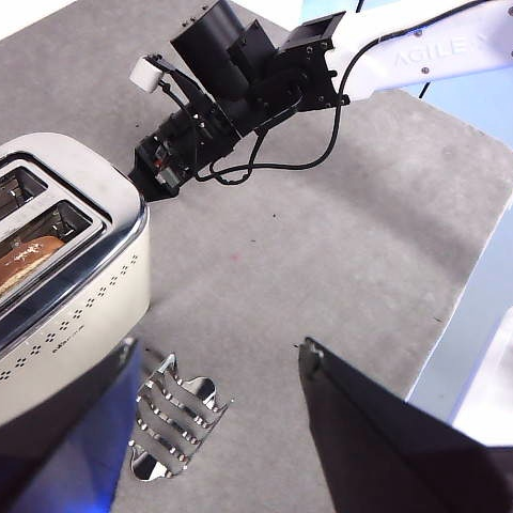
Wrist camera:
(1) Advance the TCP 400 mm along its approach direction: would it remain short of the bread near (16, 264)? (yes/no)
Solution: No.
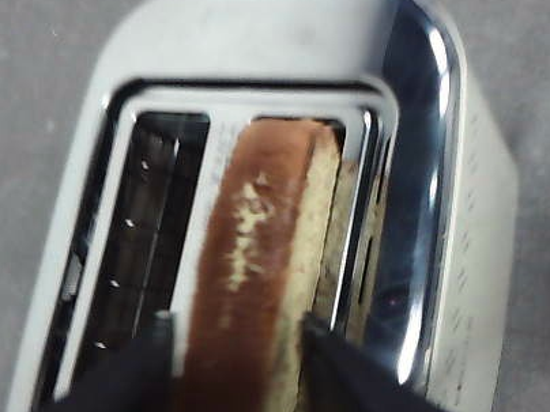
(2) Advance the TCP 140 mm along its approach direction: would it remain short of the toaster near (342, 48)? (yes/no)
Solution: No.
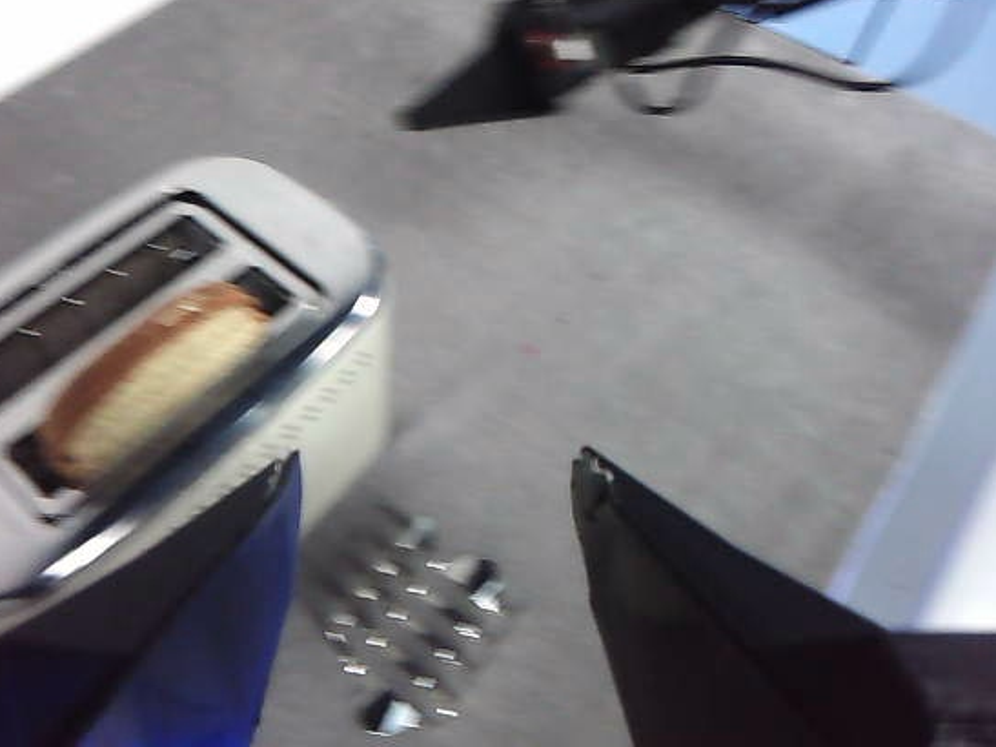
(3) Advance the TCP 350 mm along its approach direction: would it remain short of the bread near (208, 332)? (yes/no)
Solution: No.
